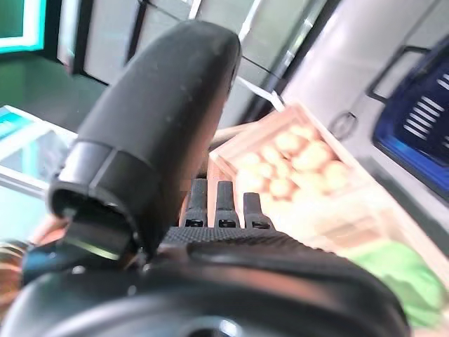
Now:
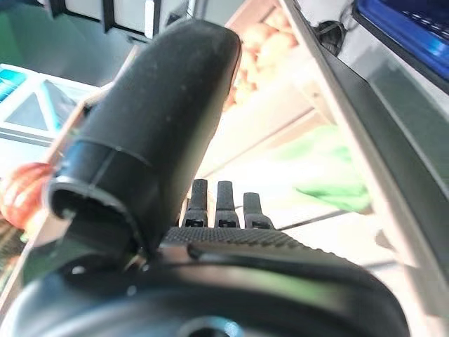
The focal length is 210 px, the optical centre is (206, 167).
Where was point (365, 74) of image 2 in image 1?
hidden
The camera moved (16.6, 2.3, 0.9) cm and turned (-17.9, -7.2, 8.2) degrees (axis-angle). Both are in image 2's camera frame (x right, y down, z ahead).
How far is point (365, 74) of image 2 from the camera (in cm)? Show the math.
Same point in image 1: hidden, so can't triangulate
Depth by eye ≈ 75.6 cm
